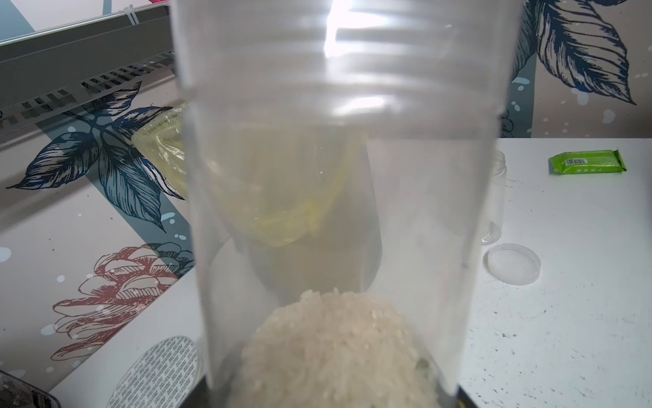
distance camera to the surface at x=608, y=407 (mm): 212
measured depth of the surface at x=542, y=285 (mm): 301
shallower of the surface at x=586, y=178 and the surface at x=108, y=139: surface at x=586, y=178
depth at the surface at x=32, y=266 (mm): 420
depth of the surface at x=620, y=256 (mm): 298
the surface at x=73, y=61 range from camera (mm): 308
estimated 3D distance, the surface at x=542, y=285 to the surface at x=73, y=61 (mm): 615
the surface at x=586, y=178 ↔ the surface at x=32, y=266 distance (mm): 908
